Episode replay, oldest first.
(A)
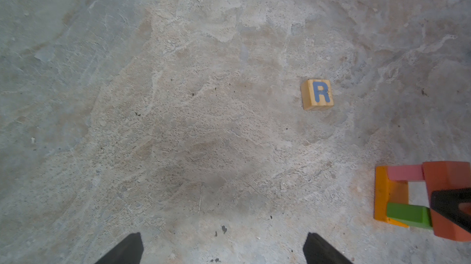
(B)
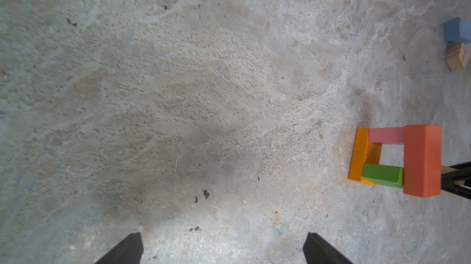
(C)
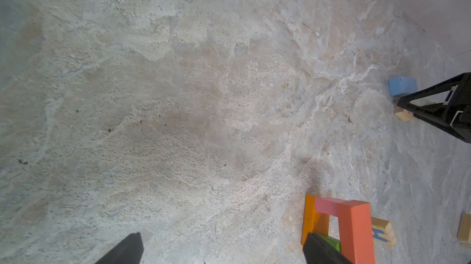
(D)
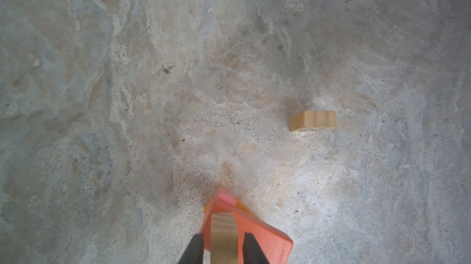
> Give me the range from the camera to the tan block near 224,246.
The tan block near 224,246 sits about 8.7 centimeters away.
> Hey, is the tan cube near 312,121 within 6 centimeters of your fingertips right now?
no
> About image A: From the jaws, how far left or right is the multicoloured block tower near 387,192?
18.1 centimeters to the right to line up with the multicoloured block tower near 387,192.
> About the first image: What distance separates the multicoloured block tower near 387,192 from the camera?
Approximately 19.1 centimeters.
